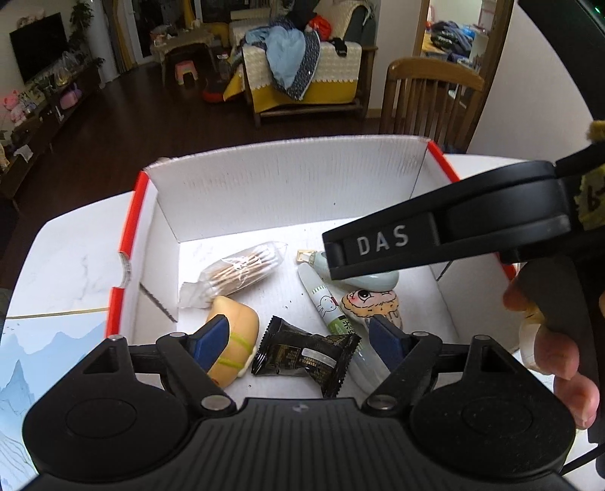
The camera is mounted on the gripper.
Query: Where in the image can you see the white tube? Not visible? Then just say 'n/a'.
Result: (325, 305)
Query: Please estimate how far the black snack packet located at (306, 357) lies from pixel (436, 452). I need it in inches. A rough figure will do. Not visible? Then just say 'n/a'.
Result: I get 7 inches.
